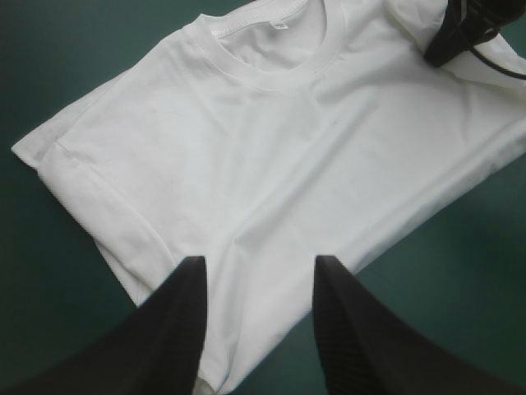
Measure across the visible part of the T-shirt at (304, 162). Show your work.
True size ≈ 30.9 cm
Edge pixels: (190, 22), (379, 254)
Size in pixels = √((379 − 190)² + (254 − 22)²) = 299 px
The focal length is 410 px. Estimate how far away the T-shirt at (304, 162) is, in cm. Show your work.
Depth = focal length × true size / size in pixels = 410 × 30.9 / 299 = 42.4 cm
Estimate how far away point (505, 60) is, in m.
0.472
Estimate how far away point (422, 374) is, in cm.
6.3
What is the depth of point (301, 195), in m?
0.393
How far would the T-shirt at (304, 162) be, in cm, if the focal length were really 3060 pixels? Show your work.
Depth = focal length × true size / size in pixels = 3060 × 30.9 / 299 = 316.2 cm
